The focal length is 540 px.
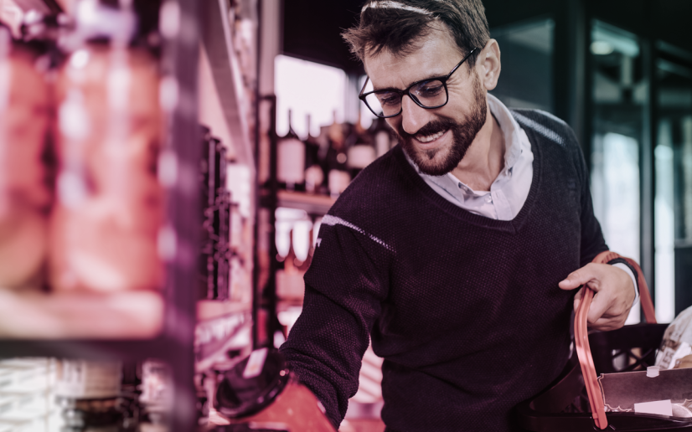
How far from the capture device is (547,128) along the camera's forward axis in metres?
1.47

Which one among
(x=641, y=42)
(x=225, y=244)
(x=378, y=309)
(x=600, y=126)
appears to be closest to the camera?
(x=378, y=309)

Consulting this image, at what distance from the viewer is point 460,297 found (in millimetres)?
1192

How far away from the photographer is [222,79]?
1430 millimetres

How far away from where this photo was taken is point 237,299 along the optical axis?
193cm

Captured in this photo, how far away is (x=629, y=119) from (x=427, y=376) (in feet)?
18.9

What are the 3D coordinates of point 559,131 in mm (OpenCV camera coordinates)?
(581, -230, 1487)

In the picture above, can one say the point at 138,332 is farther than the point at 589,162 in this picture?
No

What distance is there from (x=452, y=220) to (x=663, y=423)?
54cm

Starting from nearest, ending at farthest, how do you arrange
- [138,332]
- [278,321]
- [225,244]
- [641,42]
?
[138,332] → [225,244] → [278,321] → [641,42]

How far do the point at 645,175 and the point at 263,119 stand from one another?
7.87 ft

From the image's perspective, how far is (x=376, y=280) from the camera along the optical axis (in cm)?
119

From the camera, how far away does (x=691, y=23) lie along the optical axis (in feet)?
12.6

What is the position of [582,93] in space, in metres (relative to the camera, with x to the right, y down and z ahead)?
(1.21, -0.63, 2.79)

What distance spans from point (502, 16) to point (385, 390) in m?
2.66

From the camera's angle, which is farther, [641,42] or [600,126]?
[600,126]

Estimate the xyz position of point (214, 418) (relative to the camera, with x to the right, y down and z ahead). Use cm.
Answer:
(-21, 32, 85)

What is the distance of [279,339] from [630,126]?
16.2 feet

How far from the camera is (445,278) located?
1200 millimetres

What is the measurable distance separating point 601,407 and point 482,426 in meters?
0.33

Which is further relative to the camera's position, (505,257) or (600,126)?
(600,126)

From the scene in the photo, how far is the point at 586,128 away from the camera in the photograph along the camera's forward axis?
278 centimetres

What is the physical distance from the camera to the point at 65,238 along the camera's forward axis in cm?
53
